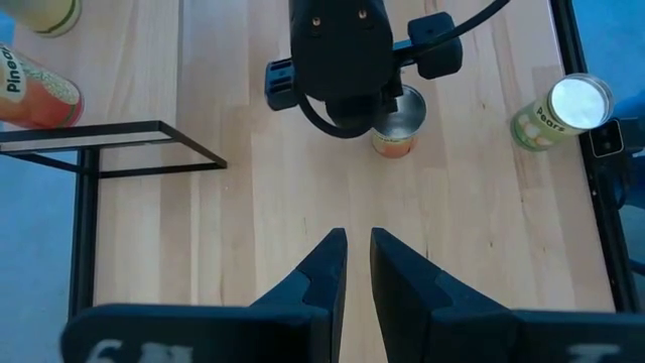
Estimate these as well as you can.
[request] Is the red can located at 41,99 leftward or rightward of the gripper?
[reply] Left
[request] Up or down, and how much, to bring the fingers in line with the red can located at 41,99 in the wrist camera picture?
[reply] Up by 0.027 m
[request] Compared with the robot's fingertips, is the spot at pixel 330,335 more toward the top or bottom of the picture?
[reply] Bottom
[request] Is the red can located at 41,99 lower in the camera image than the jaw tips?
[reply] No
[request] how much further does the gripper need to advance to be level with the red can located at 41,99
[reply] 0.224 m
